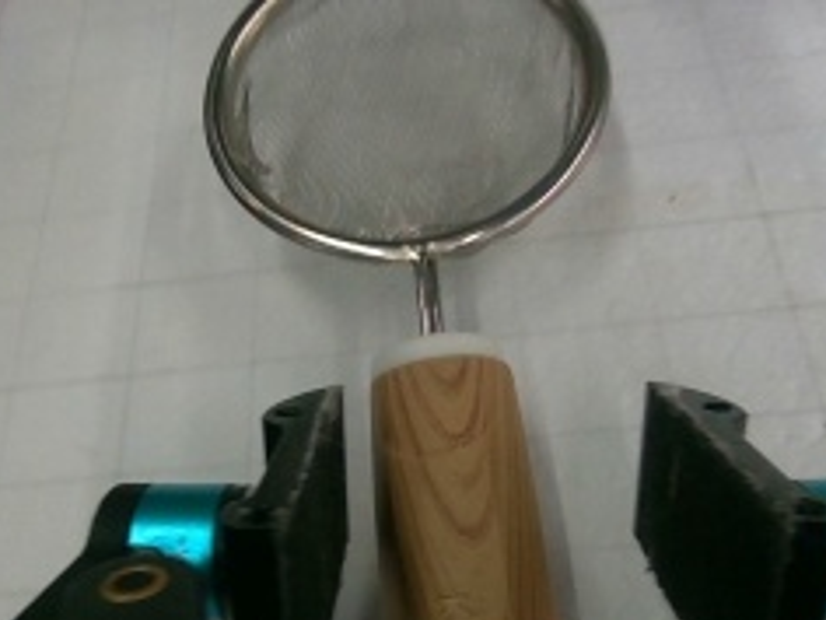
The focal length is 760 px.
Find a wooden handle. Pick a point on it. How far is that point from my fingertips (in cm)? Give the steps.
Where the fingertips would meet: pixel (477, 463), depth ≈ 11.2 cm
Wooden handle: pixel (470, 614), depth ≈ 9.2 cm
Forward = object depth − fingertip depth = 9.2 − 11.2 = -2.0 cm
Right of the fingertips ≈ -0.2 cm
Down from the fingertips ≈ 1.7 cm
Straight-line distance = √(forward² + right² + down²) = √((-2.0)² + (-0.2)² + 1.7²) = 2.6 cm
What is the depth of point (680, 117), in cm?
15.2
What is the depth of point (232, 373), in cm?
13.9
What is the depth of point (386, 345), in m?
0.14
